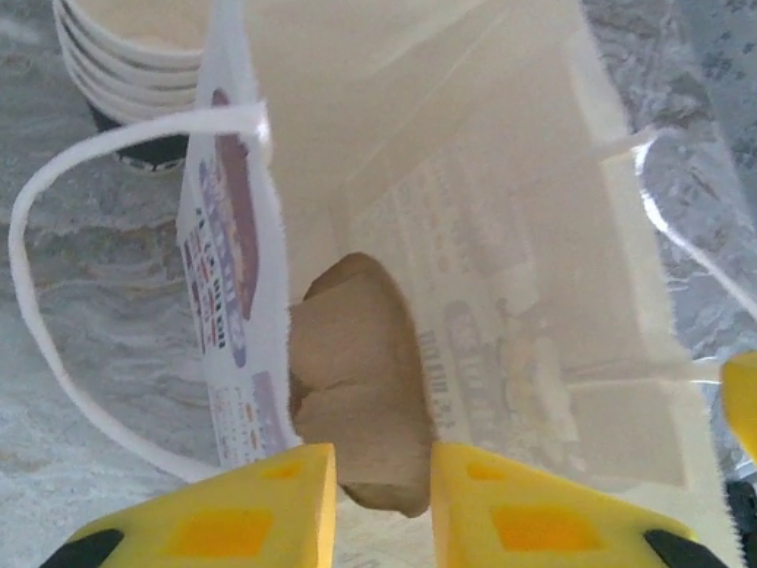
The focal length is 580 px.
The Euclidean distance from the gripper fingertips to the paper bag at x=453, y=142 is 200 mm.
